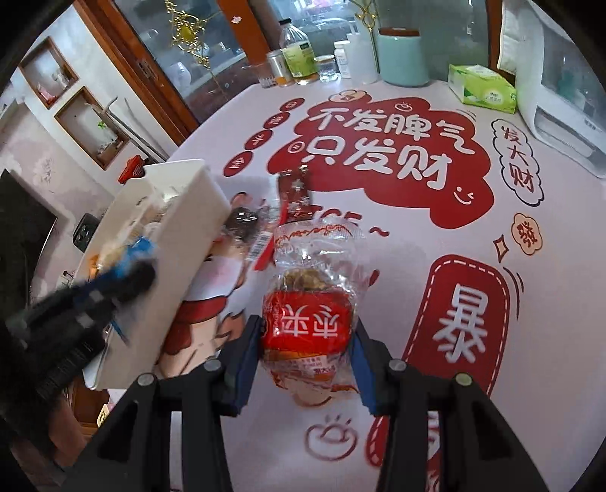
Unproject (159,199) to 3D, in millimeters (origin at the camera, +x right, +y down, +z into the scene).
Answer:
(-234, -100, 314)

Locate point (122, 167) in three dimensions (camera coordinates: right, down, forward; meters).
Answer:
(-1.252, -0.645, 1.141)

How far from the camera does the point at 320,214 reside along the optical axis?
0.26m

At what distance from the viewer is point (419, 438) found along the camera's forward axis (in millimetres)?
43

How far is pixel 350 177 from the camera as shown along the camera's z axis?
274 mm

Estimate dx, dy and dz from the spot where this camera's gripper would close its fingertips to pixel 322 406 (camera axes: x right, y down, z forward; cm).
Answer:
(1.5, 9.0, 4.2)

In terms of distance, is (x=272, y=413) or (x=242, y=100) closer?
(x=272, y=413)

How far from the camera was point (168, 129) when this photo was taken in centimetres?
100.7

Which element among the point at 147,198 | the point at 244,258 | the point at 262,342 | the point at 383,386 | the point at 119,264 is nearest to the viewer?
the point at 383,386

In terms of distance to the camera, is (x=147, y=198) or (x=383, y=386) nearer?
(x=383, y=386)

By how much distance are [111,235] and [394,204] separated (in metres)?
0.47

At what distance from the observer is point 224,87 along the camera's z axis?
1.19m

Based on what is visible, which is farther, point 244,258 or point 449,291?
point 244,258

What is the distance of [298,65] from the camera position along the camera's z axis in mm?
423

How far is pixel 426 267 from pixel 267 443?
0.22 metres

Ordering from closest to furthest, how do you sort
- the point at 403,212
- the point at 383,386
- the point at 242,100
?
the point at 383,386 < the point at 403,212 < the point at 242,100

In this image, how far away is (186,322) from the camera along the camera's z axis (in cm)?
25.1

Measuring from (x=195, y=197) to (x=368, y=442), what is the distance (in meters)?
0.30

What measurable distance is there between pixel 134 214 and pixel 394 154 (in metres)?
0.40

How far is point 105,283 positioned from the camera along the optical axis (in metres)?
0.12

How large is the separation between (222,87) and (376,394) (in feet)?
5.78

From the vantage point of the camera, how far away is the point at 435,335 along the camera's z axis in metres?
0.17

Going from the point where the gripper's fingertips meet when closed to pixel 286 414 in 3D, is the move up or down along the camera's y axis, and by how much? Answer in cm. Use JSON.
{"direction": "down", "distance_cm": 10.2}

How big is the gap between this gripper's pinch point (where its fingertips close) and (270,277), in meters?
0.12

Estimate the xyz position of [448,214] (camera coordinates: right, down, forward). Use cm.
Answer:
(15.7, -5.1, 21.3)

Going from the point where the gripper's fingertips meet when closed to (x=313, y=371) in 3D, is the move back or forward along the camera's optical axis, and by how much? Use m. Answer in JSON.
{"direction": "back", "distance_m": 0.033}

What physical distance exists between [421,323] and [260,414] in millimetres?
169
